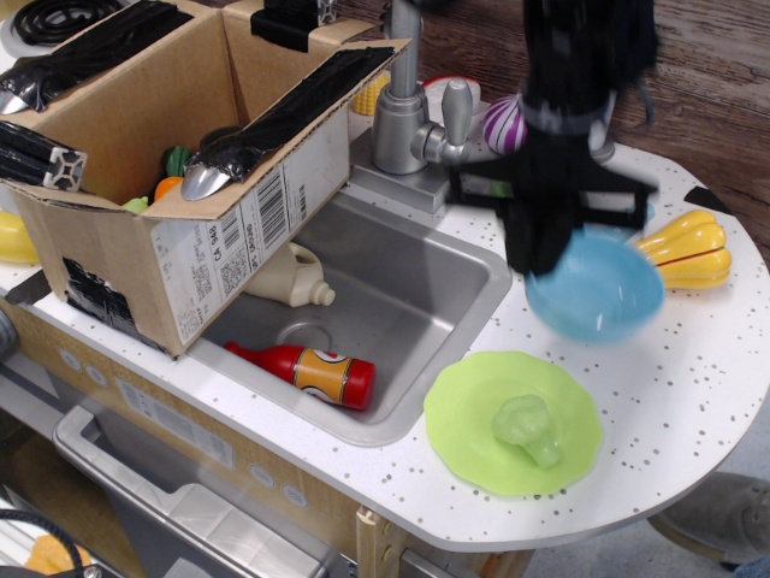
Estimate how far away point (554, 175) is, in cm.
34.5
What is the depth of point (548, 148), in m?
0.334
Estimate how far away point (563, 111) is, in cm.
31.5
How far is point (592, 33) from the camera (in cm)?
29.3
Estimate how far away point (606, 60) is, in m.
0.289
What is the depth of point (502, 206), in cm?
37.7
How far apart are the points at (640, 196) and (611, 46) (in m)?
0.095
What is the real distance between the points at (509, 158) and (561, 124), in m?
0.055
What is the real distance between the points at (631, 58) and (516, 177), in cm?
7.9
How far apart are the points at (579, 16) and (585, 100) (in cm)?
3.4
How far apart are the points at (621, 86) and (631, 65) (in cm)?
0.9
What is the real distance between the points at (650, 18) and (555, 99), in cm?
4.8
